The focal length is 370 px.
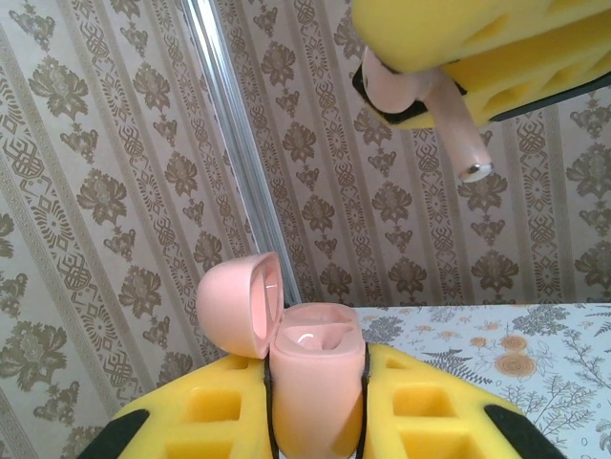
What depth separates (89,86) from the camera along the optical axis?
0.476m

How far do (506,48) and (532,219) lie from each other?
1.815ft

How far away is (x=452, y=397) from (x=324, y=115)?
0.607 metres

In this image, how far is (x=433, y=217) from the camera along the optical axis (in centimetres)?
60.4

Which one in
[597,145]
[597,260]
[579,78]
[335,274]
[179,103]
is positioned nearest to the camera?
[579,78]

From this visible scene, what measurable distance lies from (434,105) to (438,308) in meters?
0.548

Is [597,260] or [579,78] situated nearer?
[579,78]

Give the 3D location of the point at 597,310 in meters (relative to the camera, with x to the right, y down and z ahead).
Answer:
(0.363, 0.101, 0.463)

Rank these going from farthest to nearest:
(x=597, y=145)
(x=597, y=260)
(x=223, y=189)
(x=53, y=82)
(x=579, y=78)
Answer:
(x=223, y=189) > (x=597, y=260) > (x=597, y=145) > (x=53, y=82) > (x=579, y=78)

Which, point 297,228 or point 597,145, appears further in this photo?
point 297,228

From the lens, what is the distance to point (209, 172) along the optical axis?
2.132 ft

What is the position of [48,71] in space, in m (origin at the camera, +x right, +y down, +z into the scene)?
(-0.308, -0.187, 0.434)

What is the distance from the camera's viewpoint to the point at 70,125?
45.0 centimetres

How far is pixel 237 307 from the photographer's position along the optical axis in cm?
7.2

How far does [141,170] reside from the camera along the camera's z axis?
53.2 cm

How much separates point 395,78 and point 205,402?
0.068 m

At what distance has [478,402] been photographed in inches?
2.44

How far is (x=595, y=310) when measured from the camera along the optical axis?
18.25 inches

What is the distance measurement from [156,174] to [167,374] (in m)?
0.291

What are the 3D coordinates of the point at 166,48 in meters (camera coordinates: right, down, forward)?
(-0.230, -0.293, 0.595)

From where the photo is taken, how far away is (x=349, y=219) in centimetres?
67.3

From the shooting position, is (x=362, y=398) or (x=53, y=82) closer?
(x=362, y=398)

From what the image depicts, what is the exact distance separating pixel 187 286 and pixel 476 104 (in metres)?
0.560
